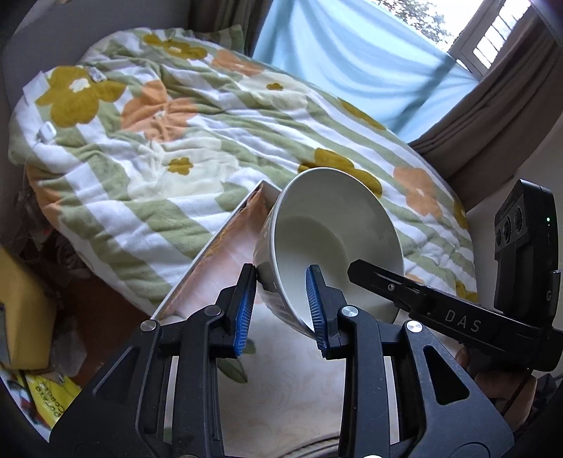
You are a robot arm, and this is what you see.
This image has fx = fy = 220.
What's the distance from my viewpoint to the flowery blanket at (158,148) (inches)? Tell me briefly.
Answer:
About 18.4 in from the camera.
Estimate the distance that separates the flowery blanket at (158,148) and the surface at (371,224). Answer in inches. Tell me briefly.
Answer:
Roughly 20.6 in.
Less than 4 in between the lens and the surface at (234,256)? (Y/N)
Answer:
N.
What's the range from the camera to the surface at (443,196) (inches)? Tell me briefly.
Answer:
31.9 in or so.
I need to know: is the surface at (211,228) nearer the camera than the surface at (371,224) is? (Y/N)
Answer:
N.
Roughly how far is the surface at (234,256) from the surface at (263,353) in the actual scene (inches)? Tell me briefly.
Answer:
Just about 3.9 in.
